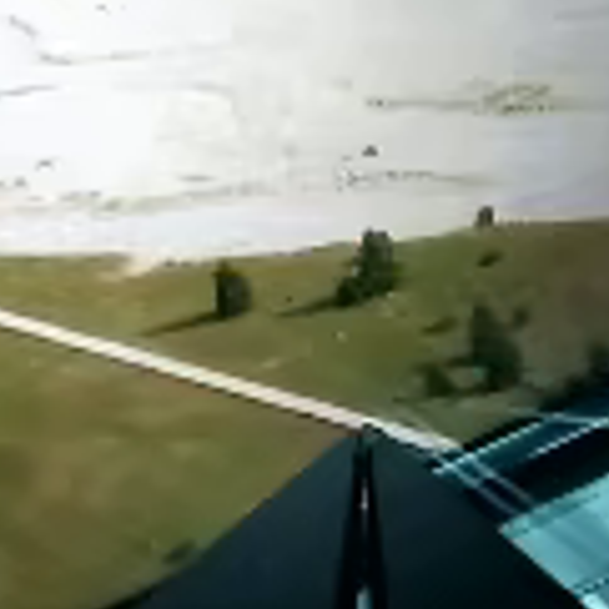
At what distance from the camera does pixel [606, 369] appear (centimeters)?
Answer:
About 44.6 cm
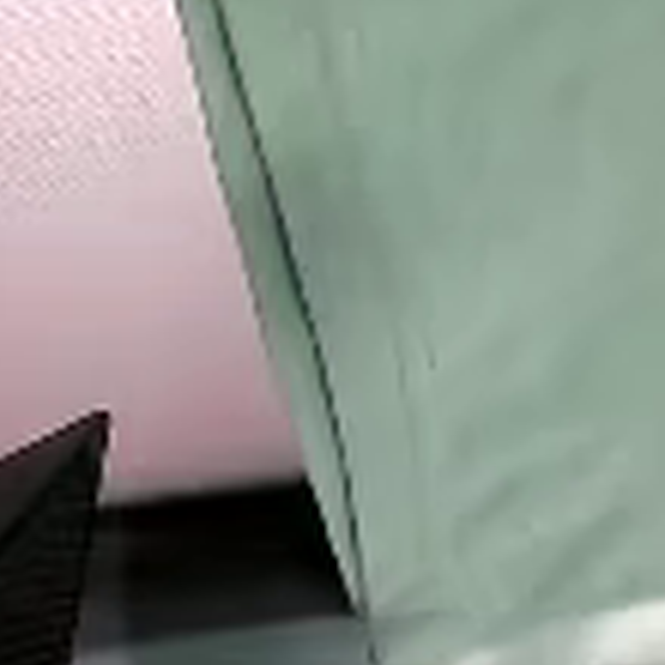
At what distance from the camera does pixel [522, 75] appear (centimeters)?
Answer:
About 25.0 cm
